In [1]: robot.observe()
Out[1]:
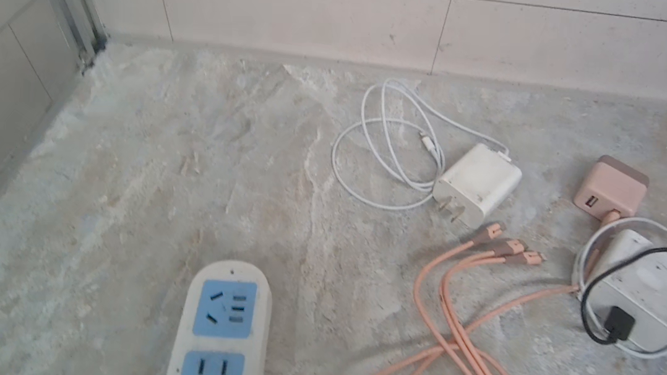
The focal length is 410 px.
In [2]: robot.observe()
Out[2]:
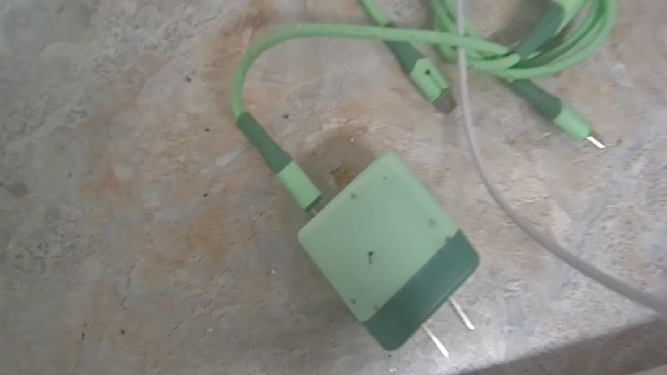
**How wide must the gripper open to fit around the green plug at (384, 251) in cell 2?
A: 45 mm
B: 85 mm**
A: 45 mm

